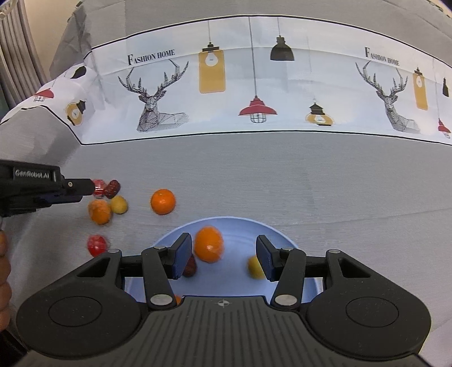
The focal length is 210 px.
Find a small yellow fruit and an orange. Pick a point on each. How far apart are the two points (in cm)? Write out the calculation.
Small yellow fruit: pixel (119, 205), depth: about 28.9 cm
Orange: pixel (208, 245), depth: about 22.5 cm
Difference in the image plane: about 14.4 cm
Depth difference = 28.9 - 22.5 = 6.4 cm
Distance = sqrt(difference in the image plane^2 + depth difference^2) = sqrt(14.4^2 + 6.4^2) = 15.8 cm
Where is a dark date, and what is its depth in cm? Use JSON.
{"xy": [112, 188], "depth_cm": 31.7}
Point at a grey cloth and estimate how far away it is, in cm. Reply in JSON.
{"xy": [282, 175], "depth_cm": 32.1}
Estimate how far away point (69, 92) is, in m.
0.39
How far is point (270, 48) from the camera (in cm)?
40.2
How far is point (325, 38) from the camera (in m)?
0.37
